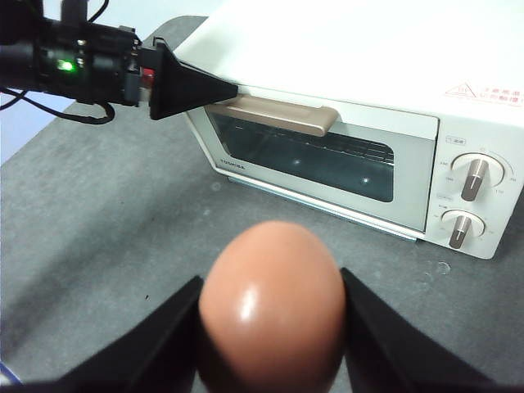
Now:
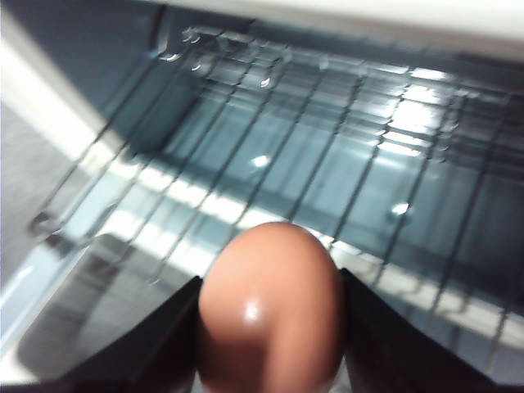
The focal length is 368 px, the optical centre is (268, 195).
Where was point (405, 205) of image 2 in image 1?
[368, 179]
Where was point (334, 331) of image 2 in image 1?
on the gripper
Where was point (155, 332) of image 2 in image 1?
on the gripper
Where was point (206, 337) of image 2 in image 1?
on the gripper
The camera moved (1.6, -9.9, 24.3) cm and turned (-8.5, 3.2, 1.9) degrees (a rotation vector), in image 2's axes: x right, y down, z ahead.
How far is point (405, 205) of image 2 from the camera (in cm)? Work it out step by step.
In image 1: (368, 179)
Lens distortion: small
Without the rotation = (368, 179) rotated by (8.5, -3.2, -1.9) degrees = (346, 121)
Shift in y = 121 − 205 = -84 px
Pixels from centre = 121 − 195 = -74 px
Depth = (focal length × move down − pixels from centre × move ahead) ÷ shift = (368 × (-9.9) − (-74) × 24.3) ÷ (-84) = (-3643.2 − (-1798.2)) ÷ (-84) = -1845 ÷ (-84) = 22.0 cm
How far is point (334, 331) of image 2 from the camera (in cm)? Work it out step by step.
In image 1: it moves with the camera, so can't triangulate
Estimated depth ≈ 9.1 cm
